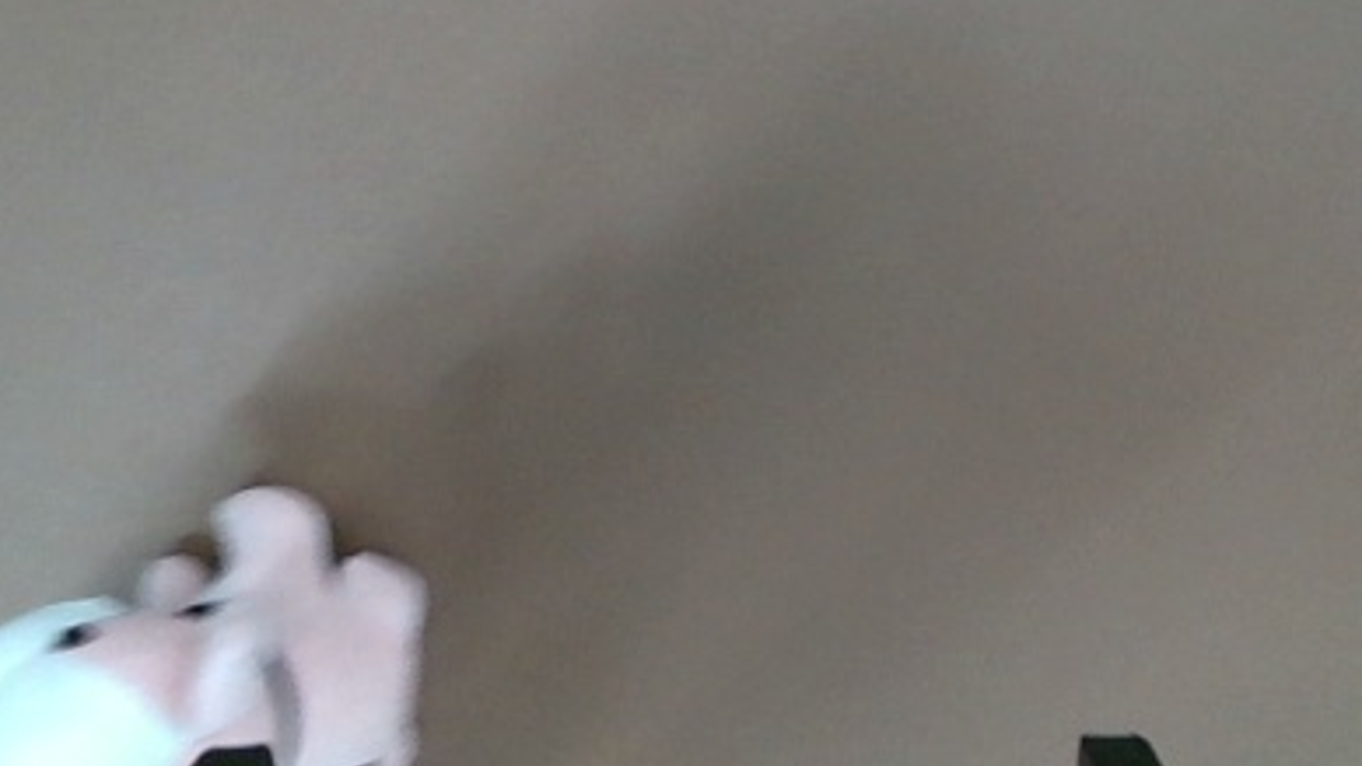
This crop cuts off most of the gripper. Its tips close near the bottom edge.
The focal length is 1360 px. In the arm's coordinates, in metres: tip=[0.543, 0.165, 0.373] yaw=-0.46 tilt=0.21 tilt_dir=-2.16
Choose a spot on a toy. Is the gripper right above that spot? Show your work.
Toy: pixel (78, 708)
Spot straight below the gripper: (756, 111)
Offset right in the picture ≈ -0.218 m
Offset up in the picture ≈ -0.164 m
Picture right, in the arm's axes = (cos(yaw), sin(yaw)) = (cos(-0.46), sin(-0.46)) = (0.896, -0.444)
Picture up, in the arm's axes = (-sin(yaw), cos(yaw)) = (0.444, 0.896)
Move = offset right × picture right + offset up × picture up = -0.218 × (0.896, -0.444) + (-0.164) × (0.444, 0.896) = (-0.268, -0.050) m
Goal = tip + move = (0.543, 0.165) + (-0.268, -0.050) = (0.275, 0.115) m
Distance to move = √((-0.268)² + (-0.050)²) = 0.273 m
Lined up (within 0.02 m)? 0.273 ≥ 0.02, so no
